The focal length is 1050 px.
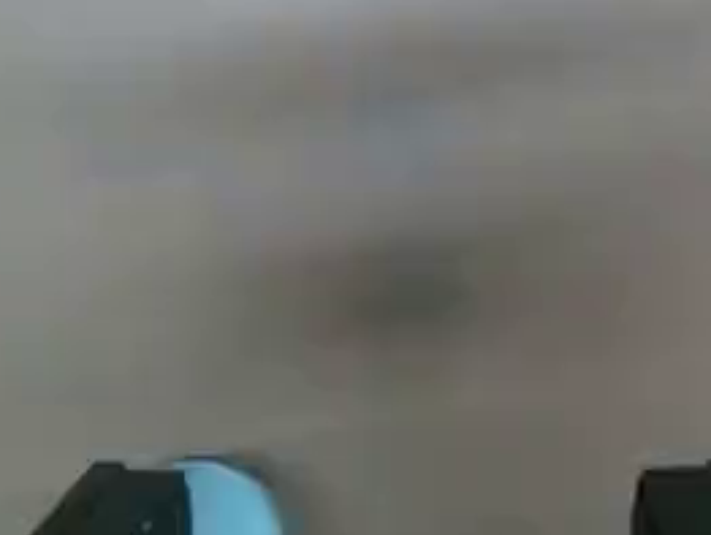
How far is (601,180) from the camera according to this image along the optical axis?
36.7cm

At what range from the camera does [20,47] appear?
358 mm

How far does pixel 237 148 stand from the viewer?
36.6 cm

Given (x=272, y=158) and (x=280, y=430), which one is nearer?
(x=272, y=158)

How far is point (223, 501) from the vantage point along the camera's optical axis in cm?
37.1

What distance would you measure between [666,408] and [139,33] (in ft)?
0.761

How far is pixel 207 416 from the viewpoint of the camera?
0.393 meters

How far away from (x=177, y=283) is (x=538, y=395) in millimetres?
136

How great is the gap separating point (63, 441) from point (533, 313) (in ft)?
0.568

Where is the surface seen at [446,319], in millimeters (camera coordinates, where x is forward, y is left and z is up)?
(382, -33, -18)

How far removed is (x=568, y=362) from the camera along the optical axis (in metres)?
0.385

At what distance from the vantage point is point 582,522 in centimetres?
40.3

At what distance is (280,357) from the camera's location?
0.386 metres

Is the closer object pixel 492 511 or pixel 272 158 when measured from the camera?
pixel 272 158

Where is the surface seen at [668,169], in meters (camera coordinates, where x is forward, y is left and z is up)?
(0.365, -0.112, 0.035)

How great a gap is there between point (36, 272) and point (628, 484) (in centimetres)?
22.8

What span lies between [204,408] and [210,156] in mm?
92

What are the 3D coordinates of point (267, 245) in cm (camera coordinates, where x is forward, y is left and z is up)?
(37.5, 3.0, 0.8)

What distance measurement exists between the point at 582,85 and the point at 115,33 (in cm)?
16.0

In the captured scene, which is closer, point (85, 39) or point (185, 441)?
point (85, 39)

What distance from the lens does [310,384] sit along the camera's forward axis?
0.389 m
